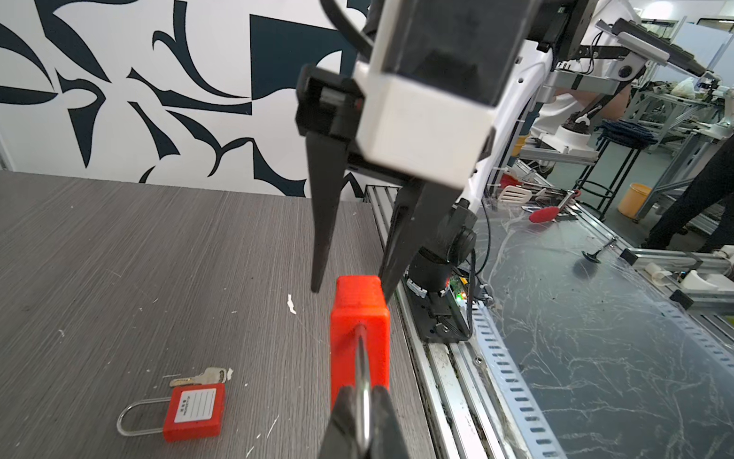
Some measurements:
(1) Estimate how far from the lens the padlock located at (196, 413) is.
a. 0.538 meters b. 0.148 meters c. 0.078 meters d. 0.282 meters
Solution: d. 0.282 meters
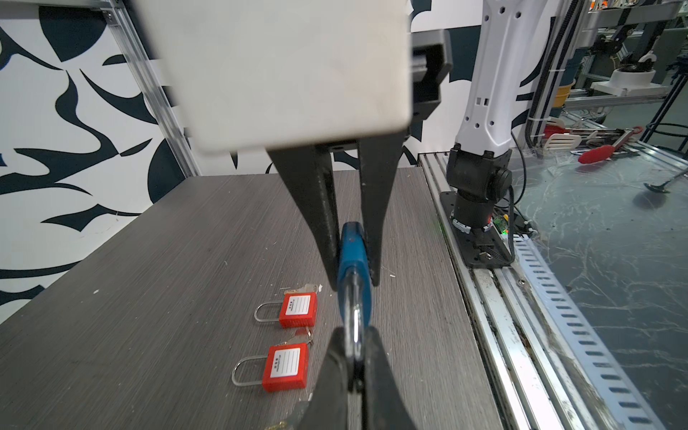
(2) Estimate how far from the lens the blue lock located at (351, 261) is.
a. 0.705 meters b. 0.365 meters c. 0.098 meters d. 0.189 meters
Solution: c. 0.098 meters
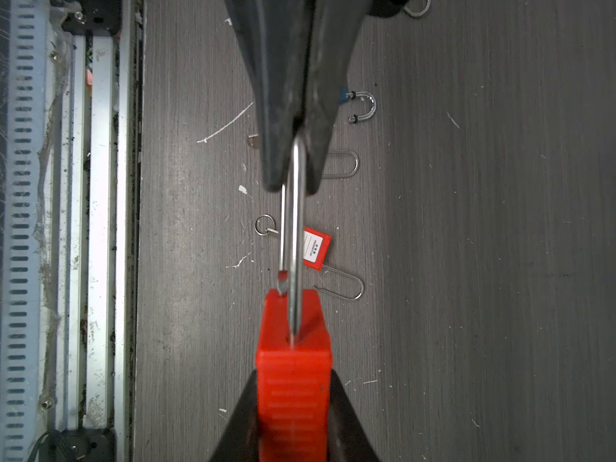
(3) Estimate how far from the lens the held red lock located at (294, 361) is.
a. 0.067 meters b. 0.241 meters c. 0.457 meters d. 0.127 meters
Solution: a. 0.067 meters
